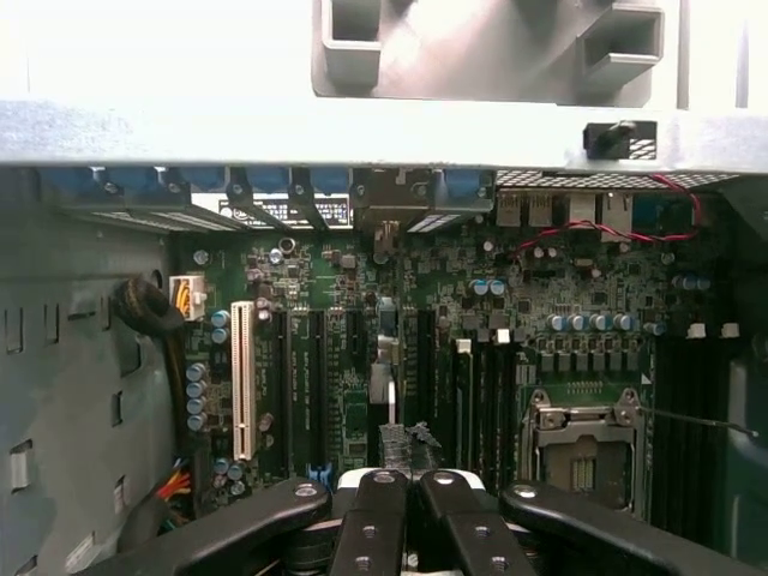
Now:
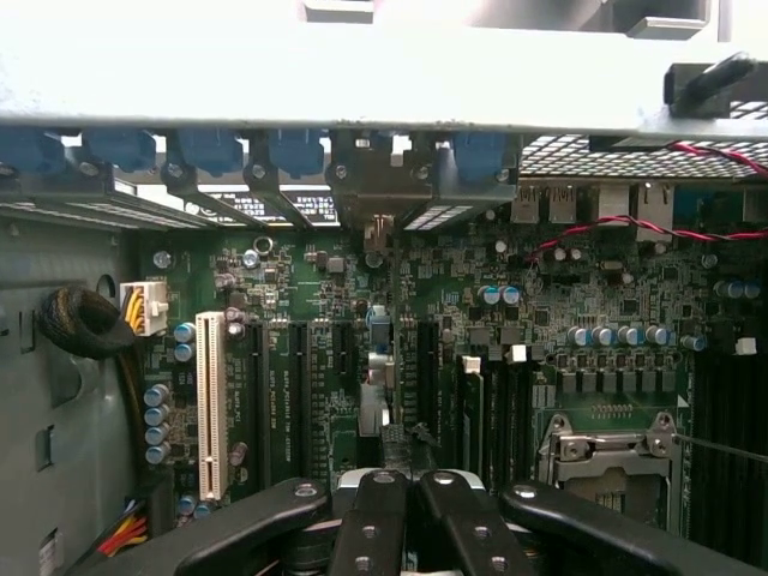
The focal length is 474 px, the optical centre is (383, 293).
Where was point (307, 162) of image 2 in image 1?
[337, 183]
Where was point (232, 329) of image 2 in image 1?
[261, 315]
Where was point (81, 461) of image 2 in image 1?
[139, 423]
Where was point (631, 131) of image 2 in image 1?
[560, 168]
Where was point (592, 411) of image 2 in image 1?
[567, 387]
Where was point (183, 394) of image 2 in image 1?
[217, 371]
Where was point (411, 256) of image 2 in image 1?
[411, 254]
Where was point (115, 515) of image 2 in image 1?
[166, 470]
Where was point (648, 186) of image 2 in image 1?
[611, 195]
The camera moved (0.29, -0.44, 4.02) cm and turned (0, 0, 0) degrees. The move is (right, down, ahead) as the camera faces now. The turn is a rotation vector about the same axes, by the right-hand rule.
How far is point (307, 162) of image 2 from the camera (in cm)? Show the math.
Match in image 1: (337, 183)
Lens distortion: small
Without the rotation = (337, 183) rotated by (0, 0, 0) degrees = (337, 183)
Disparity in x = 337 - 307 = 30 px
Pixels from centre = 337 - 383 = -46 px
Depth = (focal length × move right - pixels from centre × move ahead) / disparity = (474 × 0.29 - (-46) × 4.02) / 30 = (137.46 - (-184.92)) / 30 = 322.38 / 30 = 10.7 cm
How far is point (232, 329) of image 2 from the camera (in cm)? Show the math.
Match in image 1: (261, 315)
Lens distortion: small
Without the rotation = (261, 315) rotated by (0, 0, 0) degrees = (261, 315)
Disparity in x = 261 - 232 = 29 px
Pixels from centre = 261 - 383 = -122 px
Depth = (focal length × move right - pixels from centre × move ahead) / disparity = (474 × 0.29 - (-122) × 4.02) / 29 = (137.46 - (-490.44)) / 29 = 627.9 / 29 = 21.7 cm
